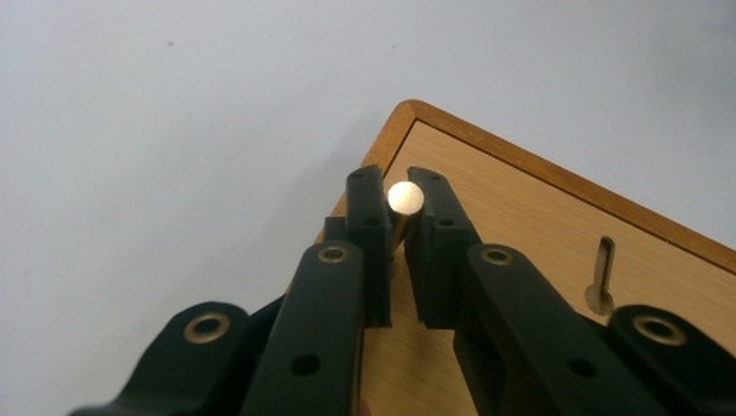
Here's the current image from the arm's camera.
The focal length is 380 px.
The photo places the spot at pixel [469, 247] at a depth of 8.4 centimetres.
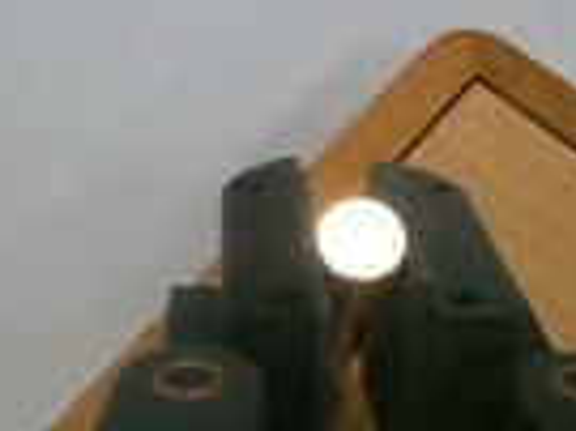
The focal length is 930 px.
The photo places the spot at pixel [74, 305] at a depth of 13.9 centimetres.
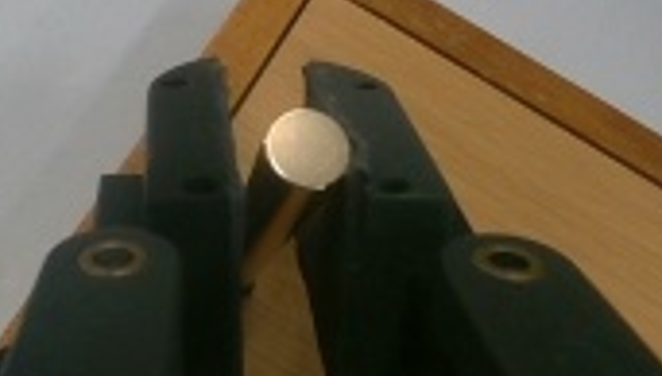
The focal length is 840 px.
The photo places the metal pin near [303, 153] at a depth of 8.5 centimetres.
